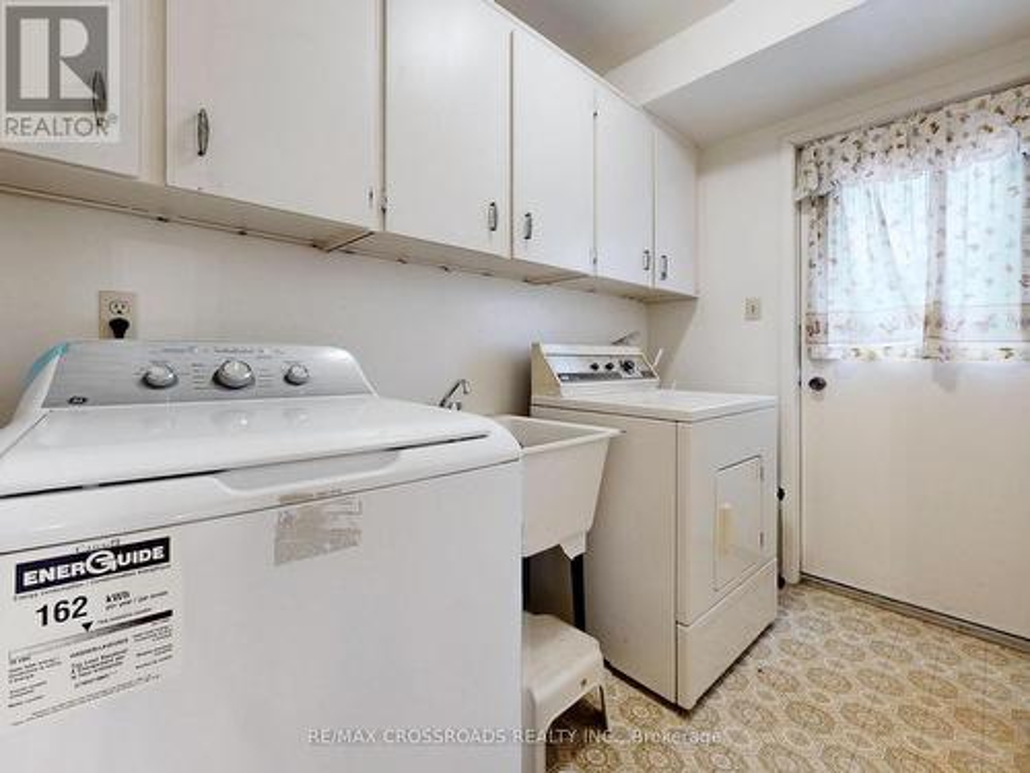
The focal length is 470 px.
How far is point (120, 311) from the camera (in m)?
1.142
